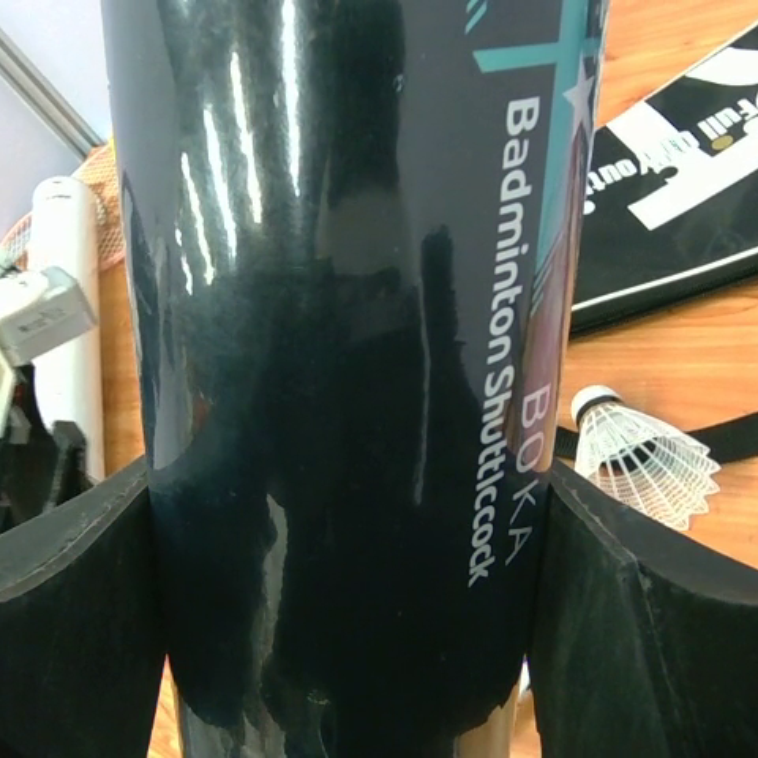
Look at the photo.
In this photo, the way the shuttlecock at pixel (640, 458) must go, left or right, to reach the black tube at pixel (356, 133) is left.
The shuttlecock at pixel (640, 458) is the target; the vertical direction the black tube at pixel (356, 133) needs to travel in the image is down.
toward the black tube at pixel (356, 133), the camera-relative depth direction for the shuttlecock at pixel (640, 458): closer
